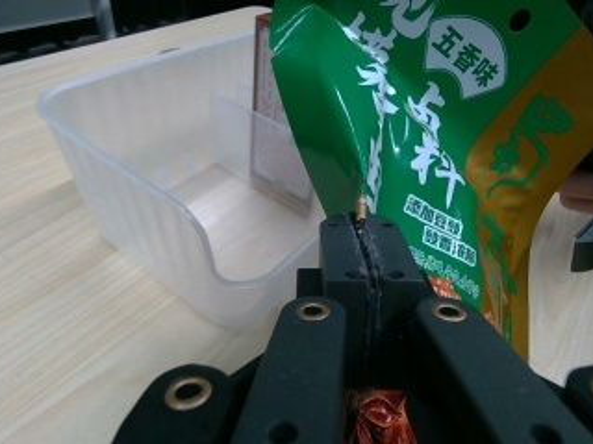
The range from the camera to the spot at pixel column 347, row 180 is 0.123 meters.
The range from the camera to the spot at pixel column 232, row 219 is 0.290 meters.
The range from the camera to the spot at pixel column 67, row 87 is 0.216 meters.
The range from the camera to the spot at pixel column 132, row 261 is 0.252 meters.
